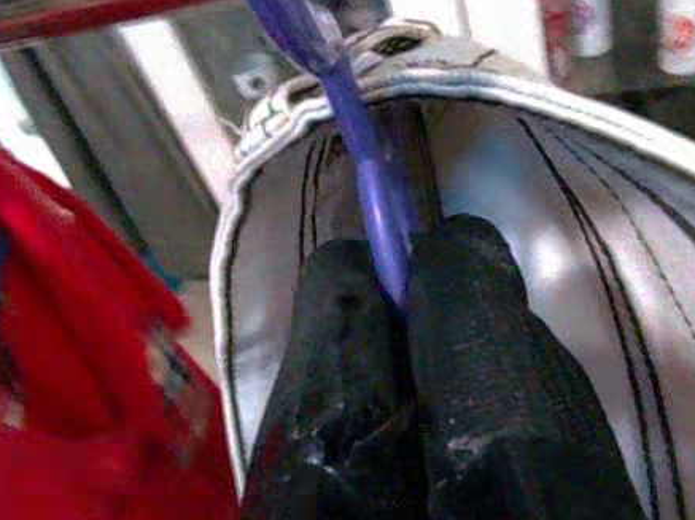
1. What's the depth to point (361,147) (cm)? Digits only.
8.3
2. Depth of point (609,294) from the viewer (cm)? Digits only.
11.4
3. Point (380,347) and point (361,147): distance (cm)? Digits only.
2.8
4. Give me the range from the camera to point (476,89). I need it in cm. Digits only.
8.4
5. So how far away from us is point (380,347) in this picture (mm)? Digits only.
69
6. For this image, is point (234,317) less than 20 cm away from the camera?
yes
